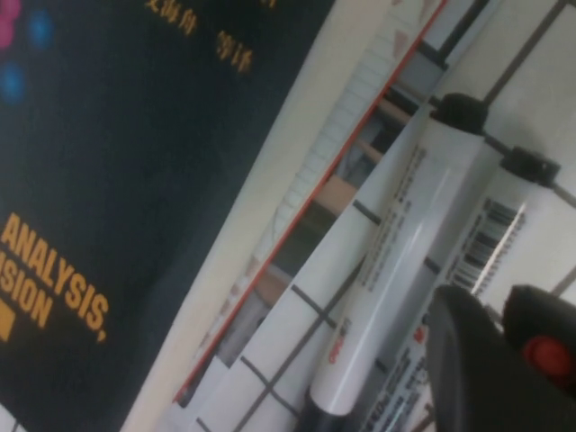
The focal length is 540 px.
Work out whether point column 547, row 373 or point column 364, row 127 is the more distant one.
point column 364, row 127
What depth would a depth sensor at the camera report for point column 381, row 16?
~13.7cm
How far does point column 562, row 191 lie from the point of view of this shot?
~15.9cm
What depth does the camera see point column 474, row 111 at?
~16.3cm
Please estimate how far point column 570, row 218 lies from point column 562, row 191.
~0.8cm
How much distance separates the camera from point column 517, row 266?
~16.9cm
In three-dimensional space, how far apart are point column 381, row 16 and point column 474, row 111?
~4.5cm
